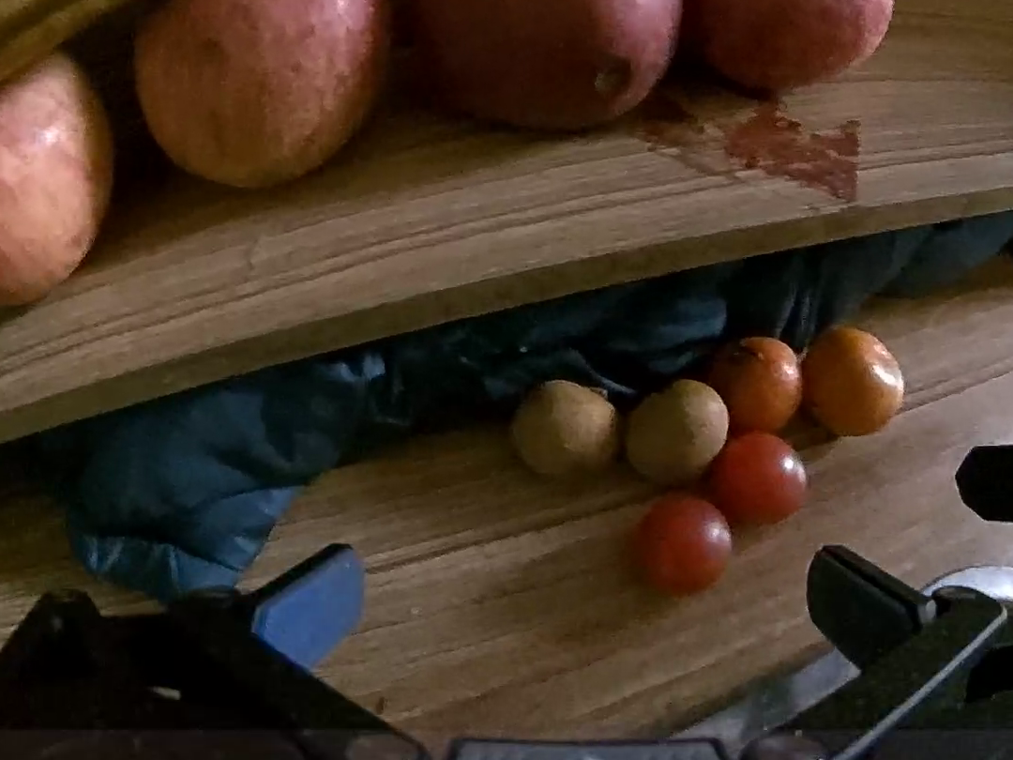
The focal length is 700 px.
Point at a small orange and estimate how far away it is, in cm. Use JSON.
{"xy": [853, 377], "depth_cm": 18.9}
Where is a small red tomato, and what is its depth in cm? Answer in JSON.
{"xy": [681, 542], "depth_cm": 16.5}
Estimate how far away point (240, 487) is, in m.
0.163
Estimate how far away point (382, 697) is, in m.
0.155
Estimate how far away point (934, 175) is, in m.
0.179
